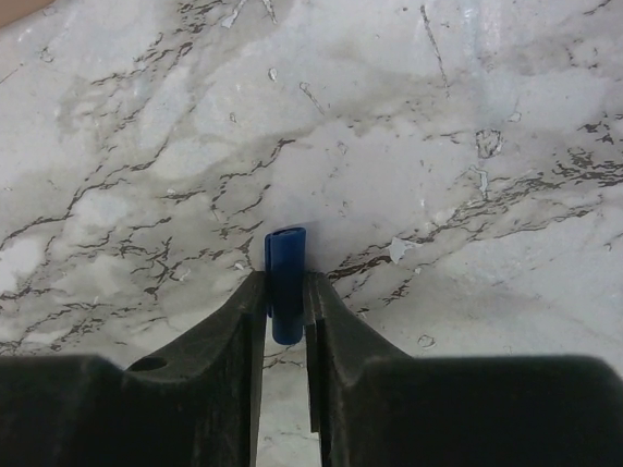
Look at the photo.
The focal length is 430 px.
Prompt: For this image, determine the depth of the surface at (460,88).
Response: Depth: 126 millimetres.

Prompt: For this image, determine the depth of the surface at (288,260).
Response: Depth: 144 millimetres.

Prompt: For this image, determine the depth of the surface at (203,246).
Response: Depth: 152 millimetres.

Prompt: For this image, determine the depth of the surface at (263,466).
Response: Depth: 185 millimetres.

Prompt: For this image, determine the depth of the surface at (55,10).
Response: Depth: 130 millimetres.

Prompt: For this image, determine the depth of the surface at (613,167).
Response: Depth: 128 millimetres.

